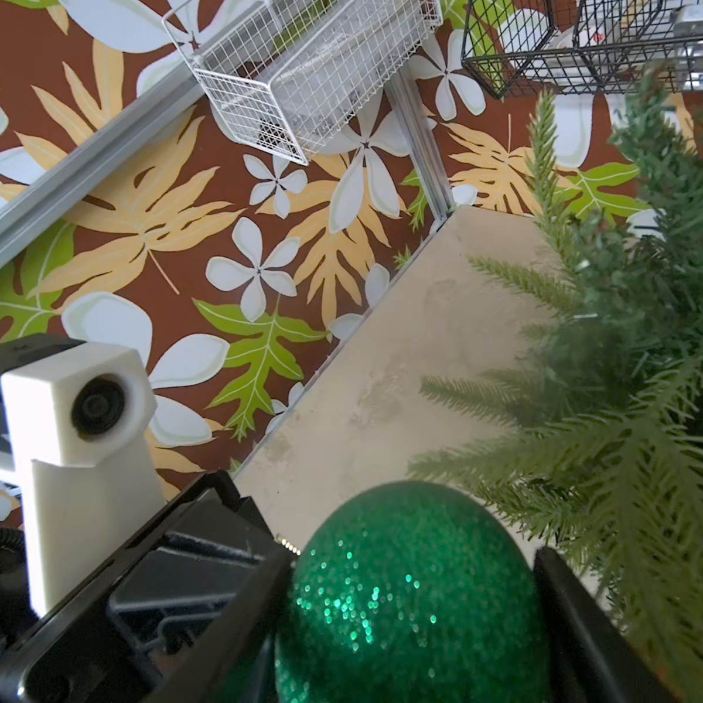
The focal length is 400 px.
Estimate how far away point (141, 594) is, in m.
0.129
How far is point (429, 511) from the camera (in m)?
0.080
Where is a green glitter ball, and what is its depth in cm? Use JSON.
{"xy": [414, 608], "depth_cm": 6.8}
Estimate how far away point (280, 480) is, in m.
0.603
